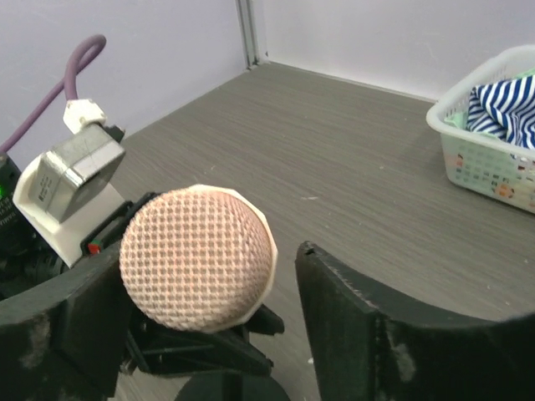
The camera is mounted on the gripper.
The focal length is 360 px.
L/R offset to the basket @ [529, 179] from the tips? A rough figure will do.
34 centimeters to the right
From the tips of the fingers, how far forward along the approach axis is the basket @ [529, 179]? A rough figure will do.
19 centimeters
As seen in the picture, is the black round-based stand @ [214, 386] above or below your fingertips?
below
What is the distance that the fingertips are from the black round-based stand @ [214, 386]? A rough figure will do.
25 centimeters
